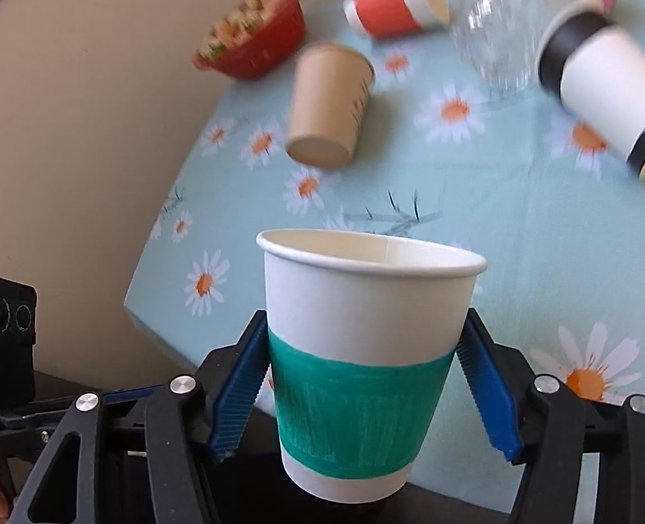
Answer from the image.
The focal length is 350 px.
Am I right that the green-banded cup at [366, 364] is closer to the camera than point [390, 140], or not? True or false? true
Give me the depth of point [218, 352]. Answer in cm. 9.7 centimeters
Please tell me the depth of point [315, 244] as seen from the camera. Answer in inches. 4.9 inches
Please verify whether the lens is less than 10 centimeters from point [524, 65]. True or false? false
